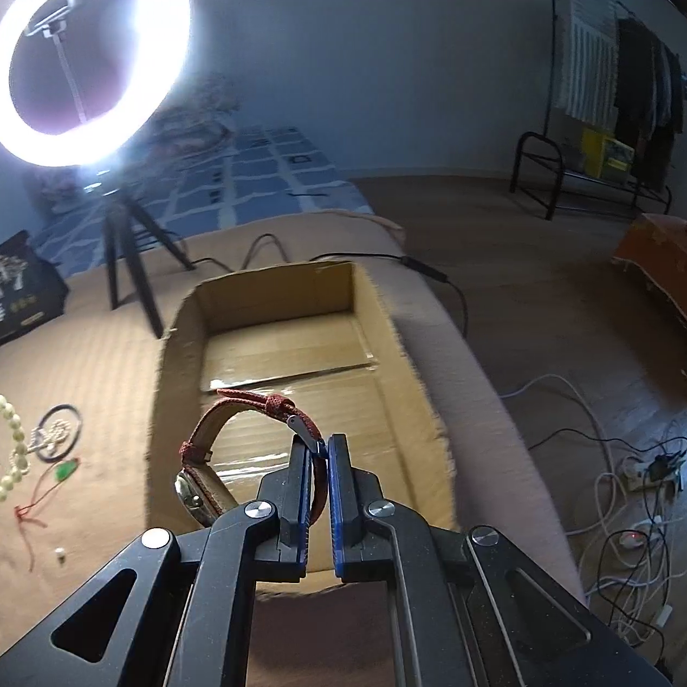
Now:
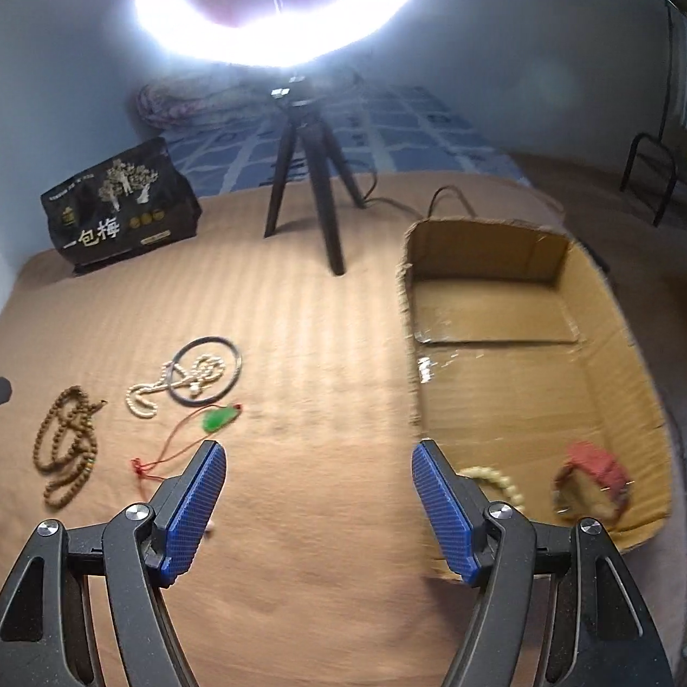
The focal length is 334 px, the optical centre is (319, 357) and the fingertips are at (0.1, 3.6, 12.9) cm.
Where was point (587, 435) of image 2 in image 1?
[373, 456]
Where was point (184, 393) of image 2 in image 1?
[45, 452]
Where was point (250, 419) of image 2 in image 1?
[84, 469]
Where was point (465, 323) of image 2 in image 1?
[250, 367]
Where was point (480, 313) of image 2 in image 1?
[268, 355]
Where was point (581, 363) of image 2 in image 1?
[375, 383]
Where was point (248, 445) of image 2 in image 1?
[82, 489]
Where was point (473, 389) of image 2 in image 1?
[247, 428]
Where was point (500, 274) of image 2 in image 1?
[293, 314]
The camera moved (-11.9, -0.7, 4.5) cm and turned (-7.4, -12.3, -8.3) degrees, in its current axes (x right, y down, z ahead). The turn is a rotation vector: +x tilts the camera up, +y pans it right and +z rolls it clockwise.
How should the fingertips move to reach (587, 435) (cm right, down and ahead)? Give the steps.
In image 1: (373, 456)
Lens distortion: too large to triangulate
Depth ~ 18.5 cm
Right of the camera ~ 20.1 cm
Down from the camera ~ 5.8 cm
From the fingertips = (right, down, depth) - fingertips = (20.1, 5.8, 18.5) - (0.1, 3.6, 12.9) = (20.0, 2.2, 5.6) cm
Between the fingers? no
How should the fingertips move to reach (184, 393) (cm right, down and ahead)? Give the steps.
In image 1: (45, 452)
Lens distortion: too large to triangulate
Depth ~ 27.1 cm
Right of the camera ~ -11.6 cm
Down from the camera ~ 3.0 cm
From the fingertips = (right, down, depth) - fingertips = (-11.6, 3.0, 27.1) - (0.1, 3.6, 12.9) = (-11.7, -0.6, 14.2) cm
Between the fingers? no
